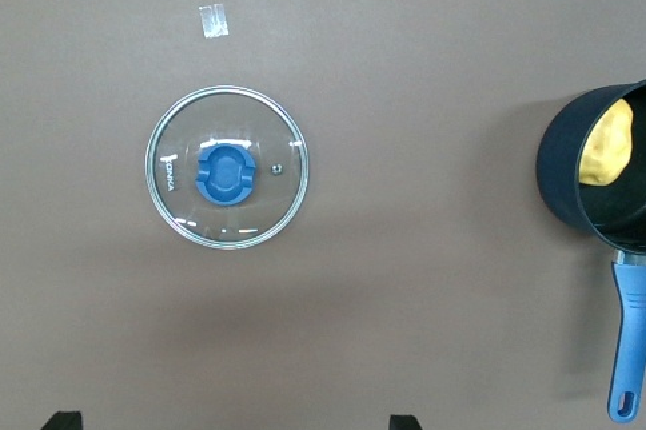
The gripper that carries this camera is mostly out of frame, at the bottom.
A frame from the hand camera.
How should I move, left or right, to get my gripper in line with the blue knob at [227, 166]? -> left
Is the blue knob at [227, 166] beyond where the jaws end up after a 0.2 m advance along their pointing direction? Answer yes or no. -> Yes
